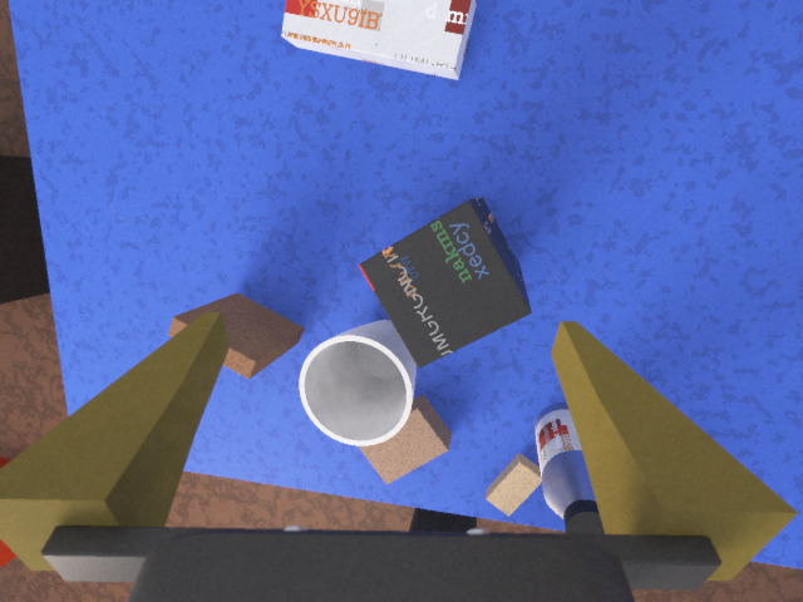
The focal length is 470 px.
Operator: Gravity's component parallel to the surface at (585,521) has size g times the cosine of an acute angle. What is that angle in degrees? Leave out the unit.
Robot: 90
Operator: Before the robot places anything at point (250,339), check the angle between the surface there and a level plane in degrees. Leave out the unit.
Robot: 90
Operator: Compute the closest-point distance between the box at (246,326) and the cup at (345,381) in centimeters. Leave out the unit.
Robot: 4.2
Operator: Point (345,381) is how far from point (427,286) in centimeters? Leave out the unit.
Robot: 20.5
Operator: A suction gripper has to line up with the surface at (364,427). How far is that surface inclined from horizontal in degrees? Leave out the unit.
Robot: 83
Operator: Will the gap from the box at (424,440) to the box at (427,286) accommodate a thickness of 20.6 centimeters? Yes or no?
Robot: No.
